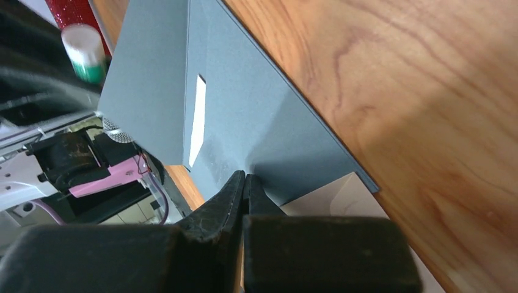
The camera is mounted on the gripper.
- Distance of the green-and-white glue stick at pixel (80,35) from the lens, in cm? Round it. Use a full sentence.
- In this image, the depth of the green-and-white glue stick at pixel (80,35) is roughly 15 cm.
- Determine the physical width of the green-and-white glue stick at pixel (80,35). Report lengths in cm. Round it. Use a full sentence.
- A grasp on the green-and-white glue stick at pixel (80,35) requires a jaw opening of about 2 cm.
